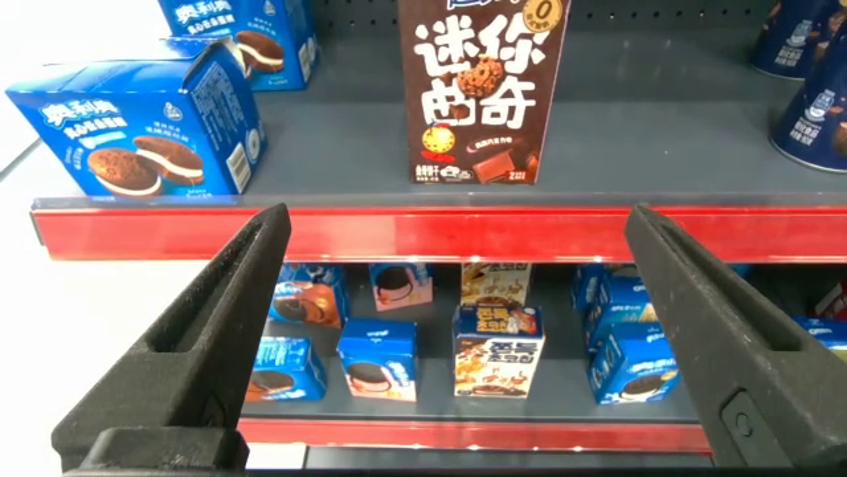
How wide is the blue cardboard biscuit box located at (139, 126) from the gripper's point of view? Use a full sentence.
The physical width of the blue cardboard biscuit box located at (139, 126) comes out to 86 millimetres.
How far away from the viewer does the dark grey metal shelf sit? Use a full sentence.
The distance from the camera to the dark grey metal shelf is 325 millimetres.
